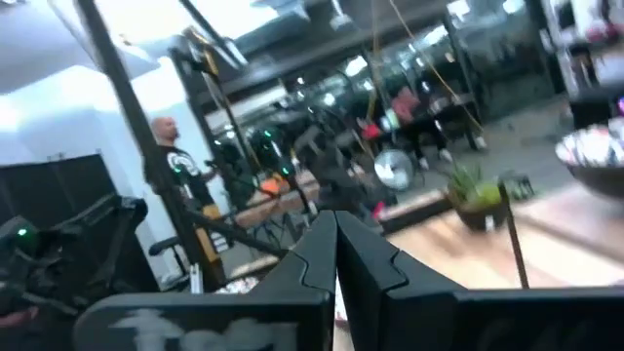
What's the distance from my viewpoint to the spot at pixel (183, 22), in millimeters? roughly 3660 mm
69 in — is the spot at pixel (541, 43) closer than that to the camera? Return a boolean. false
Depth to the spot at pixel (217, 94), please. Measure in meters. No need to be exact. roughly 3.91 m
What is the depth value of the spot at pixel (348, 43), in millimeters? roughly 4364 mm
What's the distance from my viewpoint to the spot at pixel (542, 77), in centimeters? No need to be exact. roughly 435 cm
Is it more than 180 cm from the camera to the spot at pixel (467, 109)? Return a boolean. true
